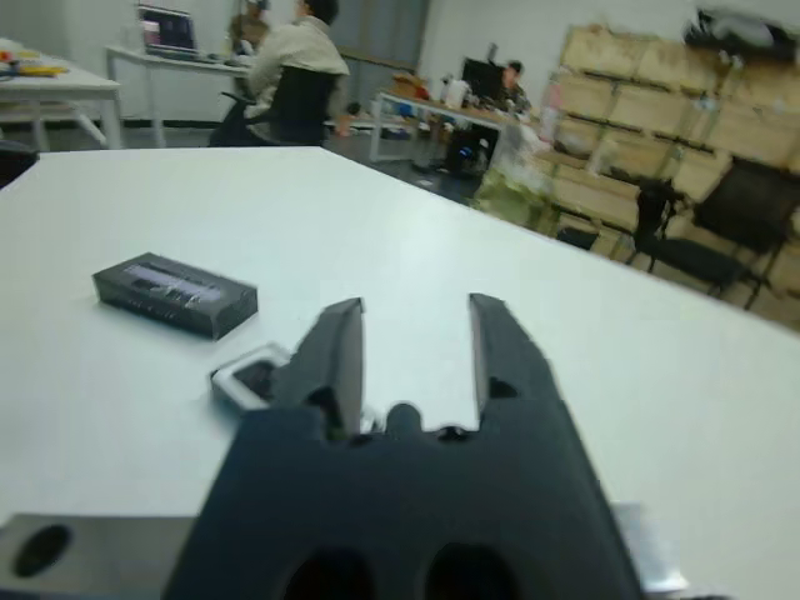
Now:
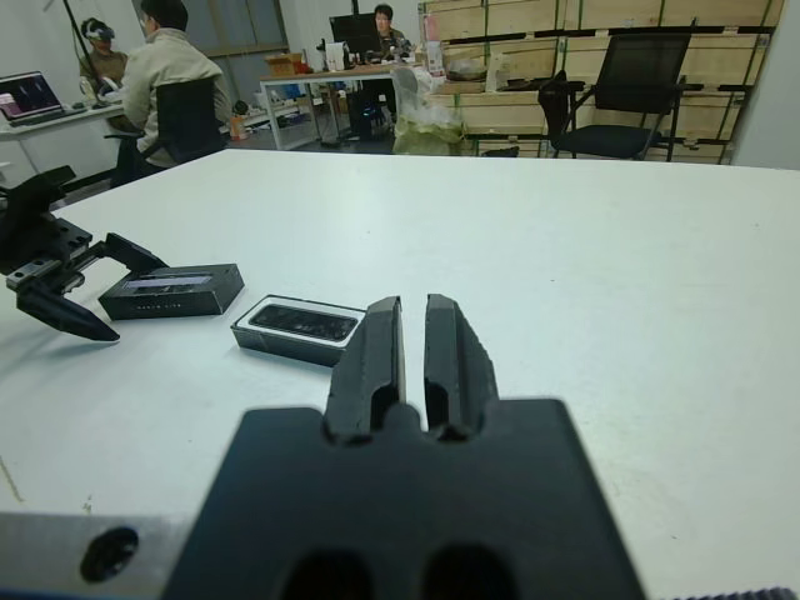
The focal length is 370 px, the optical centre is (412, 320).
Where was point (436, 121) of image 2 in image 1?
[527, 183]
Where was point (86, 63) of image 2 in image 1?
[236, 21]
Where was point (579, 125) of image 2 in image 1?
[669, 234]
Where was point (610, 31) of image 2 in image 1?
[731, 156]
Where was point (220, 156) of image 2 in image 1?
[311, 153]
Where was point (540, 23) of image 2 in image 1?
[662, 125]
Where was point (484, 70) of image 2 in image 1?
[590, 150]
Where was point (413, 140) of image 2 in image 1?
[498, 192]
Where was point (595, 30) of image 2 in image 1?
[715, 149]
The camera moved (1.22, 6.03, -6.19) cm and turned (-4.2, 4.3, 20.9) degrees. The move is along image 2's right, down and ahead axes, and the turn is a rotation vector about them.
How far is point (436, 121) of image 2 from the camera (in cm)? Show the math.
Match in image 1: (527, 183)
Lens distortion: small
With the camera's turn undone = (527, 183) rotated by (4.2, -4.3, -20.9) degrees = (439, 126)
Disparity in y = 126 − 121 = 5 px, too small to triangulate
Estimated depth ≈ 252.0 cm
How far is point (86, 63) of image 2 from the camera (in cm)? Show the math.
Match in image 1: (236, 21)
Lens distortion: too large to triangulate
Estimated depth ≈ 282.3 cm
